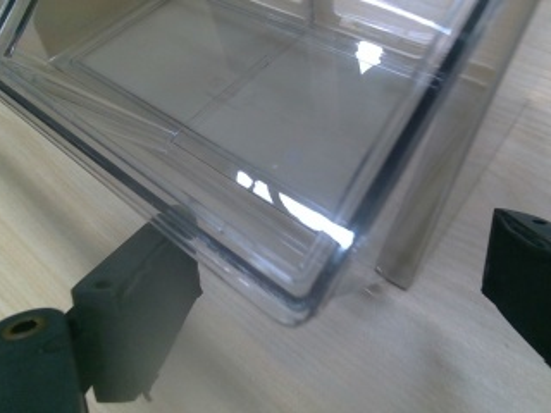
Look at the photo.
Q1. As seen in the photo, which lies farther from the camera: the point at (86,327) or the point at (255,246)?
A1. The point at (255,246).

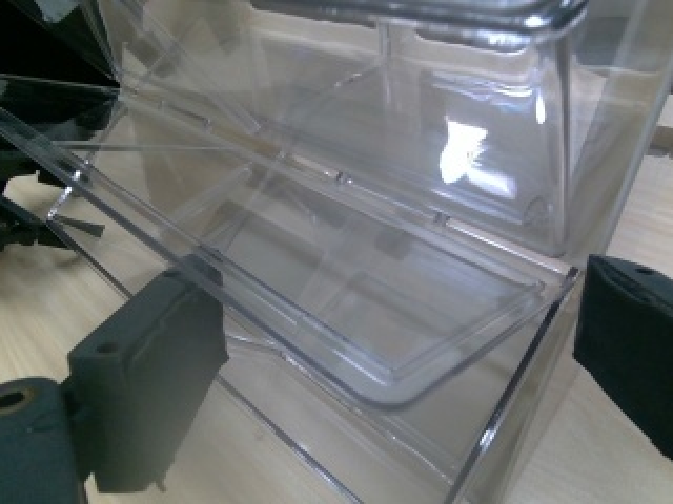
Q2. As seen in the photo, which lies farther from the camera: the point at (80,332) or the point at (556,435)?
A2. The point at (80,332).

